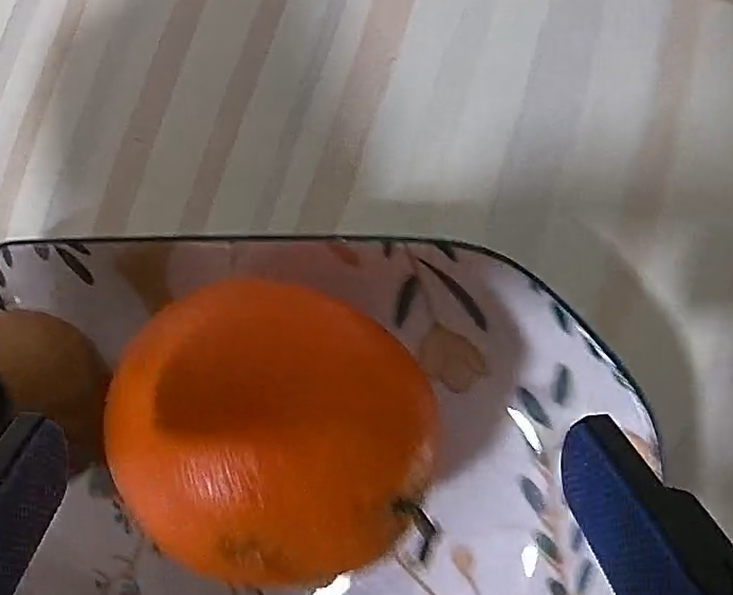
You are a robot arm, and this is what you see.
3D distance between the point at (708, 427) and the point at (508, 353): 66mm.
est. distance the point at (519, 54) to the point at (31, 198): 202mm.
far object the point at (519, 54) vs the point at (656, 576): The point at (519, 54).
closer to camera (the point at (508, 353) vs the point at (281, 5)): The point at (508, 353).
the point at (631, 121) / the point at (656, 576) distance: 141mm.
sensor-to-point at (631, 121) distance: 180mm.
less depth (the point at (708, 427) vs the point at (31, 198)): The point at (708, 427).
